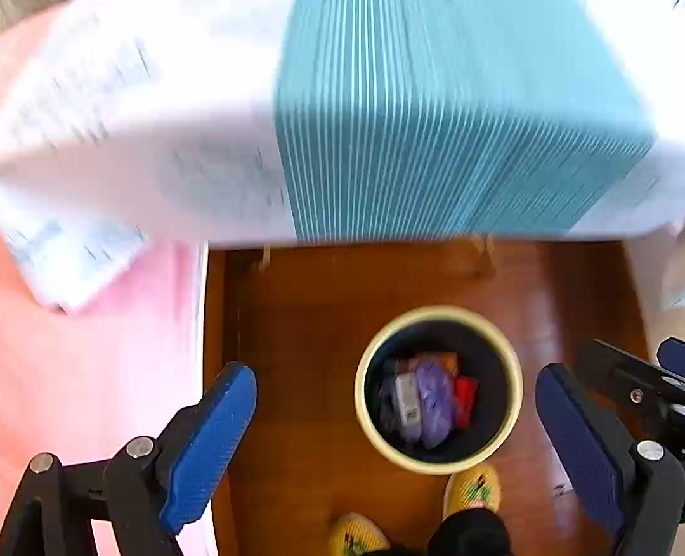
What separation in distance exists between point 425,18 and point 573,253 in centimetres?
83.8

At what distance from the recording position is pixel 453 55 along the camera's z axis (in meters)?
0.180

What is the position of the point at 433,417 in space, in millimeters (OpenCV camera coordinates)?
(148, 236, 615)

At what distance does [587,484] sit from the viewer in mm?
68

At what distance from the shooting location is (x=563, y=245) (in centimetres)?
85.0

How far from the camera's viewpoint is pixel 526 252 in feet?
2.768

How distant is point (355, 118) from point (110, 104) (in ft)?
0.458

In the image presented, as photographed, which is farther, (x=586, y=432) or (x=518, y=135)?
(x=518, y=135)

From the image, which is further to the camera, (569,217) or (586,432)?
(569,217)

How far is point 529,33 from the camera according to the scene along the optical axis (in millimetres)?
190

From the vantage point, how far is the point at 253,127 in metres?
0.181

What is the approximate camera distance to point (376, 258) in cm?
83.9

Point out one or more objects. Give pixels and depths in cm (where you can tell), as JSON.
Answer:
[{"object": "purple wrapper", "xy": [434, 399], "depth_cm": 61.9}, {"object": "pink bed", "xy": [13, 374]}]

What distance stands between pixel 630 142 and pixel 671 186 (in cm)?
8.9

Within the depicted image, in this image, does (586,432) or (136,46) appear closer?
(586,432)

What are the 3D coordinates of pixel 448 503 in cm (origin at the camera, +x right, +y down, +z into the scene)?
(19.1, 43.9, 64.6)

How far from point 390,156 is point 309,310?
62.4 cm

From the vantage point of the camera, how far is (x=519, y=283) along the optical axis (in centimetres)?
82.1
